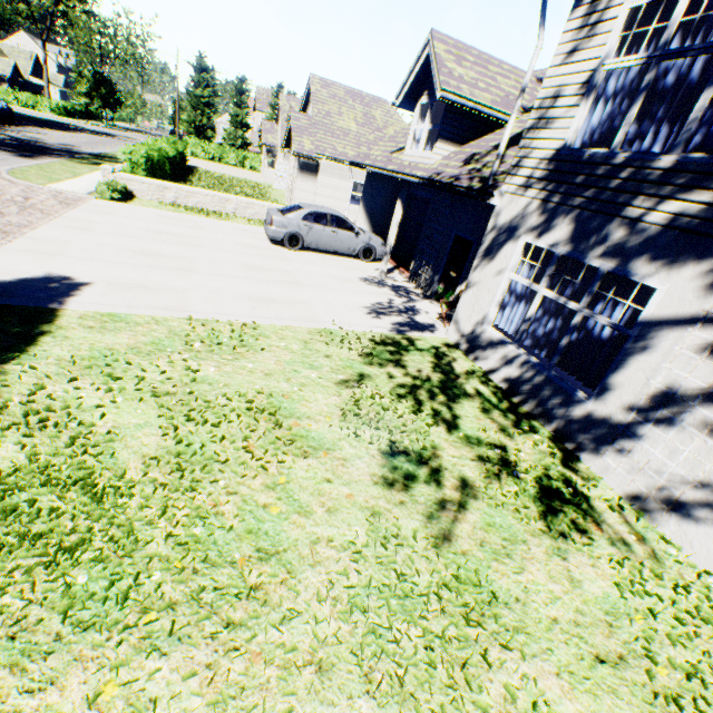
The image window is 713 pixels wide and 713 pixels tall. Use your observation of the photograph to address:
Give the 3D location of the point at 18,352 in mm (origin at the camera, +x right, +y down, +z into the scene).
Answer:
(-4694, -54, 4949)

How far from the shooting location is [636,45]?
554 centimetres

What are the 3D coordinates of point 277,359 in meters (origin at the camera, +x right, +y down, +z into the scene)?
(-1.41, 0.05, 6.38)

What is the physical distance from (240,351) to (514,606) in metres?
5.23

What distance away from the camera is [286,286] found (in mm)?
9789

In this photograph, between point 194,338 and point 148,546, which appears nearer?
point 148,546

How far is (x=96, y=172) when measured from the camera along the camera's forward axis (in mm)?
18062

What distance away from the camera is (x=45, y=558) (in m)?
2.87

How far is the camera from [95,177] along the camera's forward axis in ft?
54.9

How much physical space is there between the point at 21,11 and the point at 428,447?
7303cm

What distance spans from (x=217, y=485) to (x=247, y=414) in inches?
48.3

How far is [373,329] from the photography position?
8570 millimetres

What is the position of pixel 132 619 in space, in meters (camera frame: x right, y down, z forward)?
(-1.67, 1.96, 2.65)

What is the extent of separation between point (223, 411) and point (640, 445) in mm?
5822

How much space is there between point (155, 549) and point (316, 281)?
8717 mm

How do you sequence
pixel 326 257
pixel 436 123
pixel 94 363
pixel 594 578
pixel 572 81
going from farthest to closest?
pixel 326 257 > pixel 436 123 > pixel 572 81 > pixel 94 363 > pixel 594 578

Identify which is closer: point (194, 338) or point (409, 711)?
point (409, 711)

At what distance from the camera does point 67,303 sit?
6.36 metres

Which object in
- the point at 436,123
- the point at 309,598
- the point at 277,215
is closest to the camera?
the point at 309,598

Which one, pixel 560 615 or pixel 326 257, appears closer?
pixel 560 615

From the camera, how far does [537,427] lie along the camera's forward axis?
6.38 m

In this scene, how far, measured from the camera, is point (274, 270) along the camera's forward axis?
1085 centimetres

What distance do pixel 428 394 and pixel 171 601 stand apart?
15.7 ft
